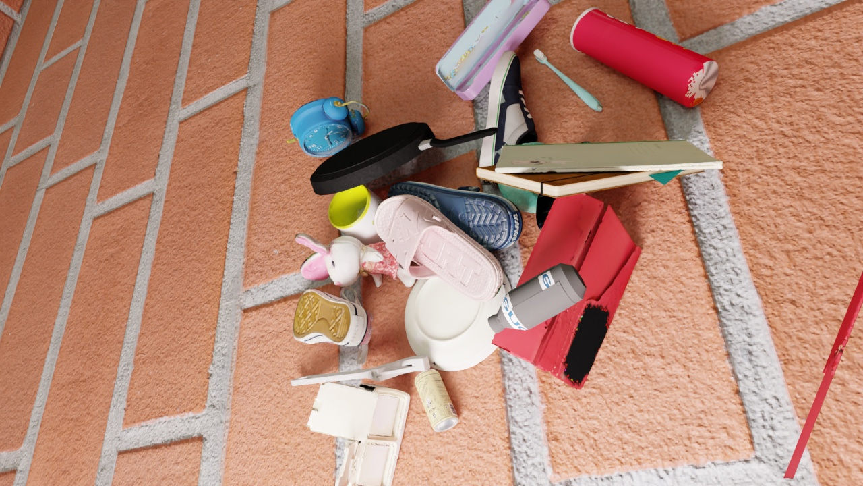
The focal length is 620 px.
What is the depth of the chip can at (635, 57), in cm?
90.5
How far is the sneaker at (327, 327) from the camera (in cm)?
98.9
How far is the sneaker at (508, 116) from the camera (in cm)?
97.9
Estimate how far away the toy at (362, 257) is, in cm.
99.0
